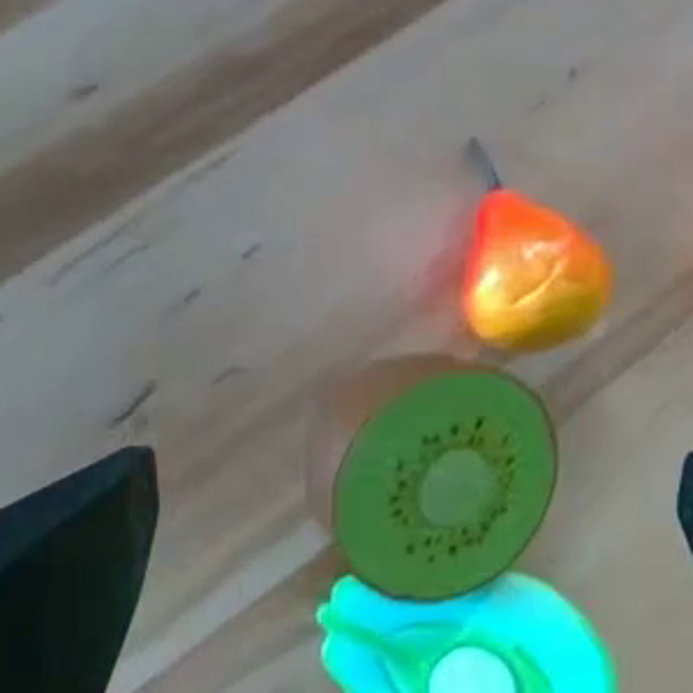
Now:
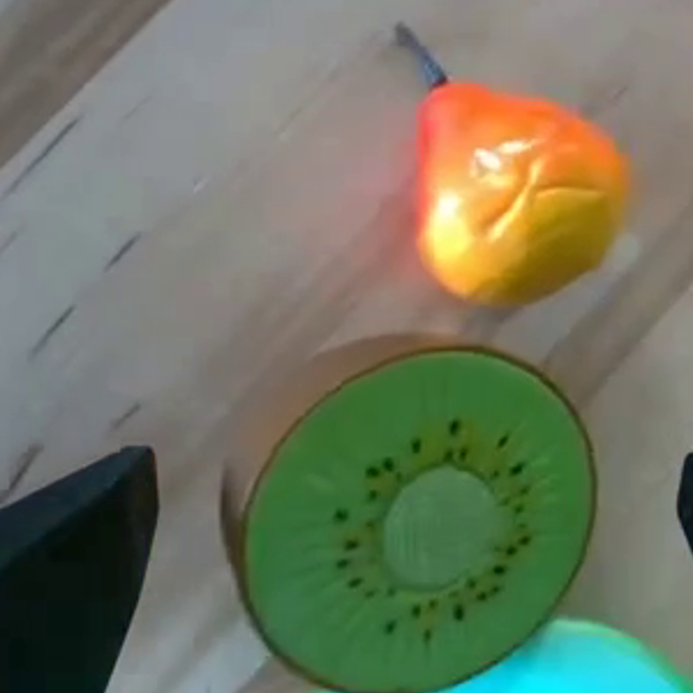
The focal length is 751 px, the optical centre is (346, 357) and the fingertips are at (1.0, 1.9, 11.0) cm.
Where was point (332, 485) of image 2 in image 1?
[400, 443]
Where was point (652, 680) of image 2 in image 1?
[567, 621]
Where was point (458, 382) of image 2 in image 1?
[486, 393]
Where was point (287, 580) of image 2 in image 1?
[357, 498]
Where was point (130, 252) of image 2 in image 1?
[252, 257]
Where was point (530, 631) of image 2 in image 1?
[494, 574]
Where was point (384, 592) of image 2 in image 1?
[412, 523]
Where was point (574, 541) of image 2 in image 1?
[533, 517]
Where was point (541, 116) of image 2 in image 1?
[563, 229]
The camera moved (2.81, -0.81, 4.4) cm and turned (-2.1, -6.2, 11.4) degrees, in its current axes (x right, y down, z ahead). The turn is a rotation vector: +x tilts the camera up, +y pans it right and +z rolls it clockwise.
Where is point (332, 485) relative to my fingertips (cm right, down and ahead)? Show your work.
In image 1: (400, 443)
Lens distortion: small
Corrected for the turn = (400, 443) rotated by (2.1, 6.2, -11.4) degrees = (495, 396)
Shift in x = 495 − 332 = 163 px
Pixels from centre = 495 − 346 = 149 px
Depth = (focal length × move right − pixels from centre × move ahead) ÷ shift = (751 × 2.81 − 149 × 4.4) ÷ 163 = (2110.31 − 655.6) ÷ 163 = 1454.71 ÷ 163 = 8.9 cm
Right of the camera = (x − centre x) × depth ÷ focal length = (332 − 346) × 8.9 ÷ 751 = -0.2 cm
Down from the camera = (y − centre y) × depth ÷ focal length = (485 − 357) × 8.9 ÷ 751 = 1.5 cm
Offset = (right, down, depth) − fingertips = (-0.2, 1.5, 8.9) − (1.0, 1.9, 11.0) = (-1.2, -0.4, -2.1) cm
Would closing now pinch that exact spot? maybe
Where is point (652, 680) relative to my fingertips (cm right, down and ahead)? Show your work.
In image 1: (567, 621)
Lens distortion: small
Corrected for the turn = (567, 621) rotated by (2.1, 6.2, -11.4) degrees = (703, 543)
Shift in y = 543 − 680 = -137 px
Pixels from centre = 543 − 357 = 186 px
Depth = (focal length × move down − pixels from centre × move ahead) ÷ shift = (751 × (-0.81) − 186 × 4.4) ÷ (-137) = (-608.31 − 818.4) ÷ (-137) = -1426.71 ÷ (-137) = 10.4 cm
Right of the camera = (x − centre x) × depth ÷ focal length = (652 − 346) × 10.4 ÷ 751 = 4.2 cm
Down from the camera = (y − centre y) × depth ÷ focal length = (680 − 357) × 10.4 ÷ 751 = 4.5 cm
Offset = (right, down, depth) − fingertips = (4.2, 4.5, 10.4) − (1.0, 1.9, 11.0) = (3.2, 2.6, -0.6) cm
Would closing now pinch that exact spot? no
